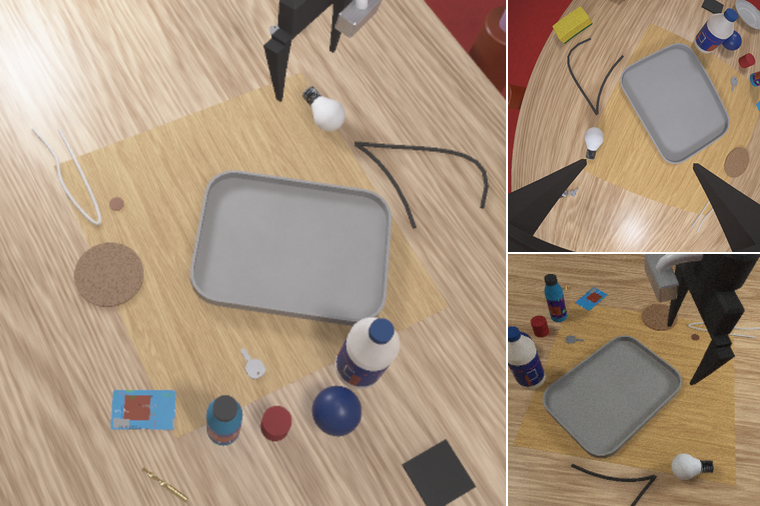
* **the bulb at pixel column 593, row 141 z distance from camera (inches):** 14
* **viewer distance to the coaster at pixel column 736, row 162 (inches):** 15
* **depth reading for the tray at pixel column 675, row 101 (inches):** 15
* **the key at pixel column 574, row 192 depth value (inches):** 16
* **the bottle at pixel column 716, row 31 depth (inches):** 10
* **range to point column 736, row 113 (inches):** 15
